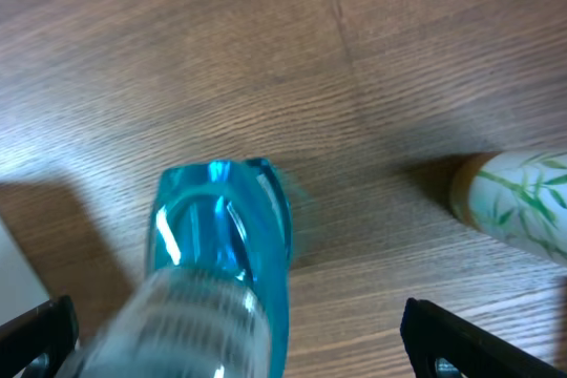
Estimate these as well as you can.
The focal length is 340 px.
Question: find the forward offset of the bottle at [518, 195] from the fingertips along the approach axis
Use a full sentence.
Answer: The axial distance from the jaws to the bottle at [518, 195] is 5.2 centimetres.

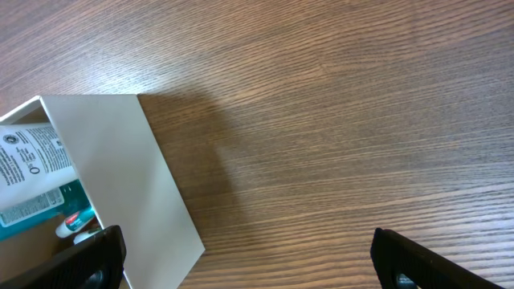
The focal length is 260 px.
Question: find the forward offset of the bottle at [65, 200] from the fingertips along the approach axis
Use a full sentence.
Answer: The axial distance from the jaws to the bottle at [65, 200] is 14.7 centimetres.

